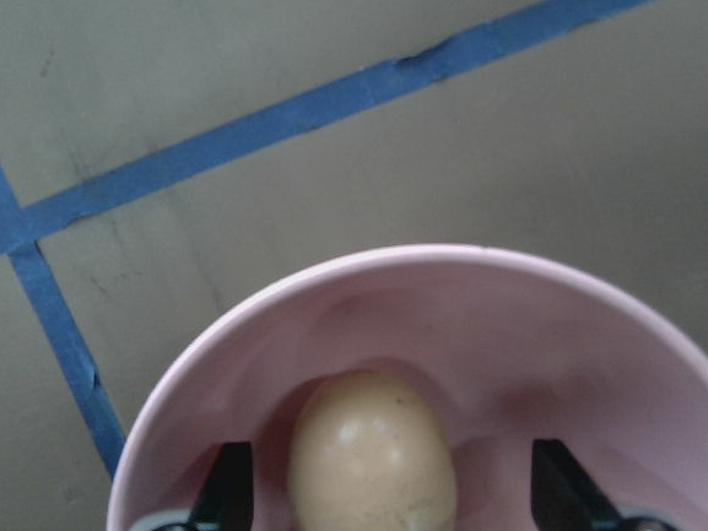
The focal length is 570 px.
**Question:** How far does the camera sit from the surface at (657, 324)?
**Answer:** 107 mm

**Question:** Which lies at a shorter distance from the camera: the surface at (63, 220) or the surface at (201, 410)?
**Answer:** The surface at (201, 410)

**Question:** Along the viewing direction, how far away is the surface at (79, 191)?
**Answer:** 163 mm

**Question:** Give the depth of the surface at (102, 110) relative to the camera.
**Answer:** 159 mm

